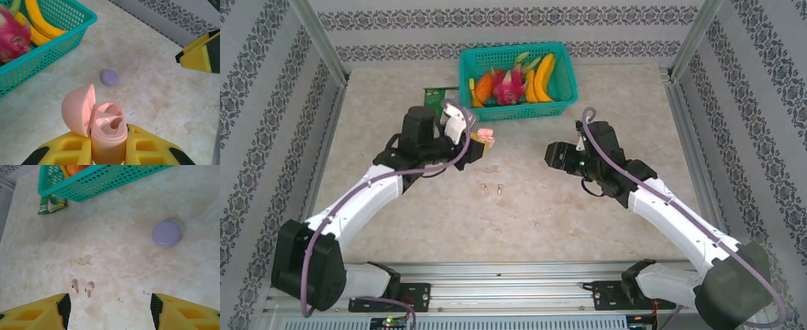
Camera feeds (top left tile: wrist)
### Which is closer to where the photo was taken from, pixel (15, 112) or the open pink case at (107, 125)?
open pink case at (107, 125)

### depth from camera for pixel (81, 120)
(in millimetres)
66

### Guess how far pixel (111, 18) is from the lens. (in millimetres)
587

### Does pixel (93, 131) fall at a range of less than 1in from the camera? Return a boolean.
False

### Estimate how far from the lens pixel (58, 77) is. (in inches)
13.8

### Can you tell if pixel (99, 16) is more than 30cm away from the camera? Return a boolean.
True

